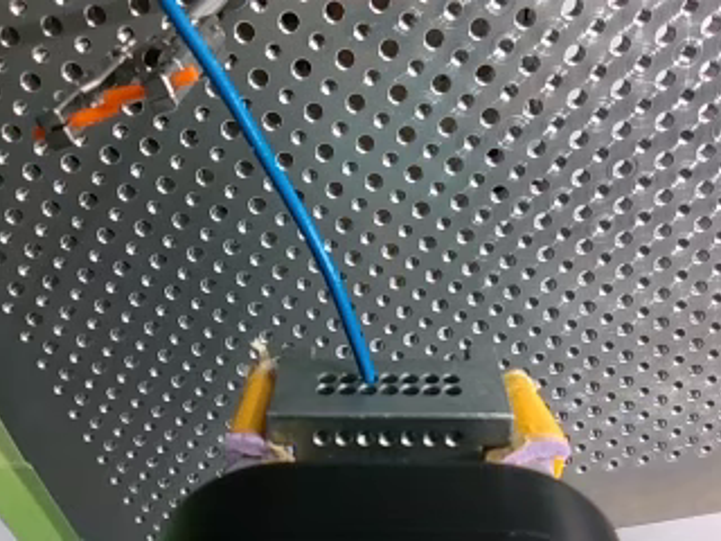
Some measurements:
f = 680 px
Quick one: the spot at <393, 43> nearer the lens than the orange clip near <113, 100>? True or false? False
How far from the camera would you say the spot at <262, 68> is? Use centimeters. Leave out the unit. 31
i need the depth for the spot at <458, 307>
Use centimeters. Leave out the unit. 37
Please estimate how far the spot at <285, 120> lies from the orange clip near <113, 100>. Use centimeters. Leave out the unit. 17
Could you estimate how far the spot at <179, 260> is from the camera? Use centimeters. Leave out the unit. 36
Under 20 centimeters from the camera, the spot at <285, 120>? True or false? False
